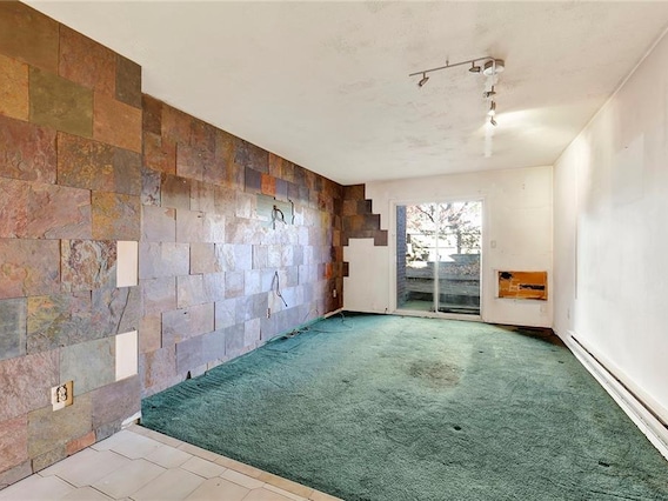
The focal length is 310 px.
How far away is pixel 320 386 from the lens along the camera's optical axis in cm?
287

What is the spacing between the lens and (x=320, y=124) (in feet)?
10.9

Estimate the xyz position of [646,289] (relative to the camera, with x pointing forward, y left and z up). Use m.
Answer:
(2.07, -2.08, -0.26)

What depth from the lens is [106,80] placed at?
2.11 m

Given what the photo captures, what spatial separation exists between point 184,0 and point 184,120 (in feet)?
5.10

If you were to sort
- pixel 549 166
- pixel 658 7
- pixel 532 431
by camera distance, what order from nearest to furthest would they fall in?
pixel 658 7 → pixel 532 431 → pixel 549 166

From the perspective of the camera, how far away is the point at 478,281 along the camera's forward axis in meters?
5.50

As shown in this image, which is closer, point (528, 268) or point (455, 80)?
point (455, 80)

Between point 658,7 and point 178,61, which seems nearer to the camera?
point 658,7

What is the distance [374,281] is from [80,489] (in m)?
5.02

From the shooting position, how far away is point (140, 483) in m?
1.65

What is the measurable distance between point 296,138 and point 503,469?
139 inches

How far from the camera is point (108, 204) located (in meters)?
2.11

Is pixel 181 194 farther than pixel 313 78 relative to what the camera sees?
Yes

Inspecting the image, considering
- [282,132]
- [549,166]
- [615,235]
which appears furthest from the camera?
[549,166]

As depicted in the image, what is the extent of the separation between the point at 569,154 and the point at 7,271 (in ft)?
17.6

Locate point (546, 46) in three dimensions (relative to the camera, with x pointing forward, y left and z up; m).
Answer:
(2.01, -1.37, 1.32)

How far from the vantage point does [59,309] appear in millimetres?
1870

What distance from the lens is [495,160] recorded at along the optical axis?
4660mm

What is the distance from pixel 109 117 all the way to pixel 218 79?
82 cm

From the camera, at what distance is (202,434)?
2.13 meters

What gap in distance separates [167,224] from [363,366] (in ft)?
7.98

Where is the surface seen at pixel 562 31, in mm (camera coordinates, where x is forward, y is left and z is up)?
(1873, -1376, 1319)
